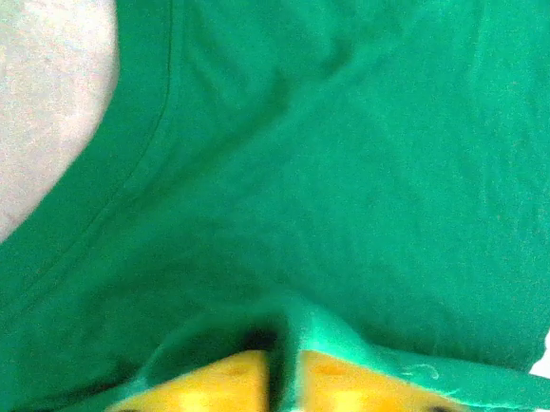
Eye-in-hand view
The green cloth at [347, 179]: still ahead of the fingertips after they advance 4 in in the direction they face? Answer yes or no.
yes
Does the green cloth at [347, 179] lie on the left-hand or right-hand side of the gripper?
right
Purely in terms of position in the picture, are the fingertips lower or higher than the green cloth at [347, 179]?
lower
